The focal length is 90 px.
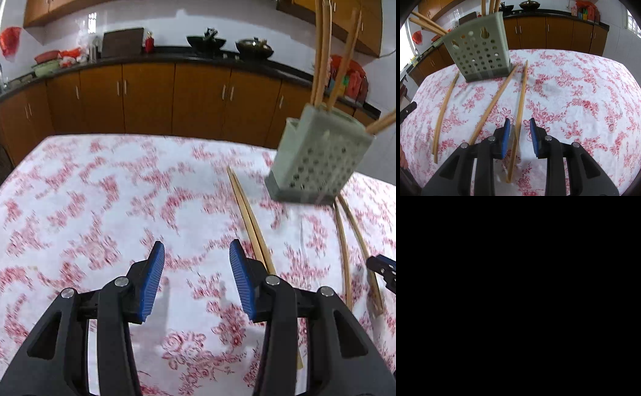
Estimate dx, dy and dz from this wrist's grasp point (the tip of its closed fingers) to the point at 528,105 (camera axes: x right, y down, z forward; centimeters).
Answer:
(1.2, -2.4, 2.8)

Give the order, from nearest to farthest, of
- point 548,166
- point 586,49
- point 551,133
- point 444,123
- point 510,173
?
1. point 548,166
2. point 510,173
3. point 551,133
4. point 444,123
5. point 586,49

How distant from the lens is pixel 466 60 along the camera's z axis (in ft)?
0.552

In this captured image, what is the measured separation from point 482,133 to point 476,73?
14.4cm

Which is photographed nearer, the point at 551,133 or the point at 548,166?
the point at 548,166

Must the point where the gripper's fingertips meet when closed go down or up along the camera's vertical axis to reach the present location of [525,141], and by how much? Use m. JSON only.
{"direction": "down", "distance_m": 0.023}

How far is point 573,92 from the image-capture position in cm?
16.3

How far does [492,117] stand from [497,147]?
0.085 m

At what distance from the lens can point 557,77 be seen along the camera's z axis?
19.5cm

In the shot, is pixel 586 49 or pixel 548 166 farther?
pixel 586 49

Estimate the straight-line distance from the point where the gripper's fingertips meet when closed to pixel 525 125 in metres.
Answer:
0.010

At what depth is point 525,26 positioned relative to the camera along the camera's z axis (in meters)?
0.965

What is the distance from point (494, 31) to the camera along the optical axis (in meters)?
0.126

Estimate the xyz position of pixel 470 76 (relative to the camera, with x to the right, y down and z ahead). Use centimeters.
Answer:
(-12.7, -5.6, 21.0)

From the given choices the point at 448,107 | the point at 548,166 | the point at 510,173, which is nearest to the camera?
the point at 548,166

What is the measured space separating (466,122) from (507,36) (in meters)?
1.320

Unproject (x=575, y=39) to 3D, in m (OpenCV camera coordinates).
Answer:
(0.854, -0.898, 1.019)

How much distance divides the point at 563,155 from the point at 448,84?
339 millimetres

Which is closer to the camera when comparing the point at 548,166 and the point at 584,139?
the point at 548,166

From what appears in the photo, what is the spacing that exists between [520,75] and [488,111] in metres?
0.112

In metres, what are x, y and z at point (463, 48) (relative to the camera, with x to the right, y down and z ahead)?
(-0.117, -0.102, 0.143)

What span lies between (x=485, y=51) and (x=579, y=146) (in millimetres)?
206

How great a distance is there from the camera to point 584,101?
146mm

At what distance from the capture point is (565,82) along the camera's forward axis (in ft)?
0.598

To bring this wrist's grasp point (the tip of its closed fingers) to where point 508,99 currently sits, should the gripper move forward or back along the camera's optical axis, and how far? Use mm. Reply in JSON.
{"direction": "forward", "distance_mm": 40}

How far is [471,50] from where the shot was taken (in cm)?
15.2

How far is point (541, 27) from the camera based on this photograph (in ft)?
3.172
